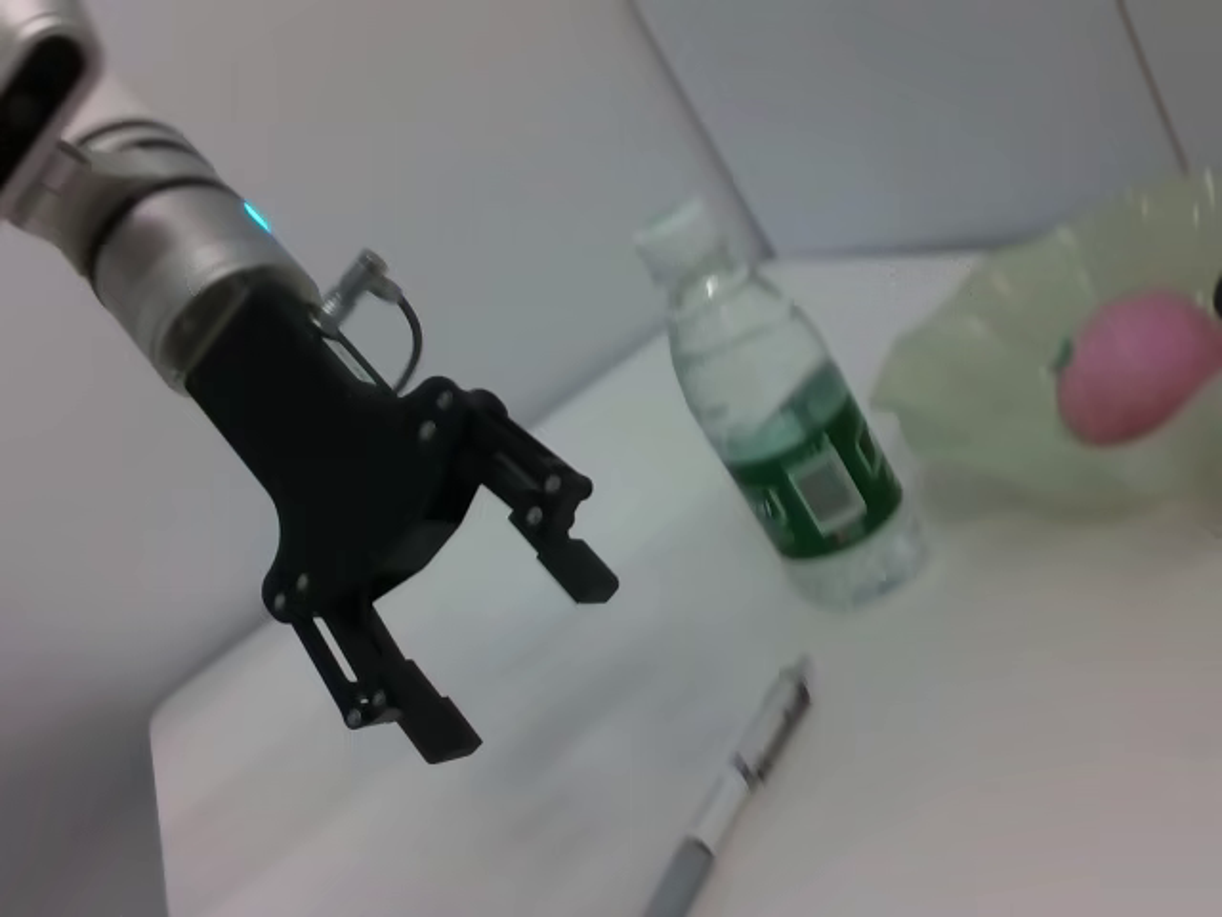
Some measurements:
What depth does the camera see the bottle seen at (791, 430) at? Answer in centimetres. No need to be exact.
About 44 centimetres
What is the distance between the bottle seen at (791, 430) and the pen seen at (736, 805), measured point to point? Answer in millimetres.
About 139 millimetres
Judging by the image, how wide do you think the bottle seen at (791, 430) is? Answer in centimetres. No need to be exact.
About 6 centimetres
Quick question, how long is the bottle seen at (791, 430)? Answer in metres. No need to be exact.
About 0.18 metres
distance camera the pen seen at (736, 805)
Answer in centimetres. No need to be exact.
About 40 centimetres
